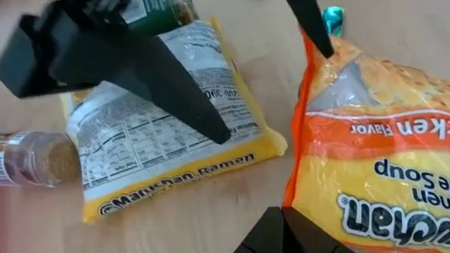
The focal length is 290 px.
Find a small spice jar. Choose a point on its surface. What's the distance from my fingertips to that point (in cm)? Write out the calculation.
Where the fingertips would meet: at (277, 216), depth: about 11.0 cm
Small spice jar: at (24, 158), depth: about 19.6 cm
Ahead = object depth - fingertip depth = 19.6 - 11.0 = 8.6 cm
Right of the fingertips: about -16.3 cm
Down from the fingertips: about -2.4 cm
Total distance = sqrt(ahead^2 + right^2 + down^2) = sqrt(8.6^2 + (-16.3)^2 + (-2.4)^2) = 18.6 cm
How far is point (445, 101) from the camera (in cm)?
13.8
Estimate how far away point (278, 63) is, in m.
0.224
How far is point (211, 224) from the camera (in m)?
0.195
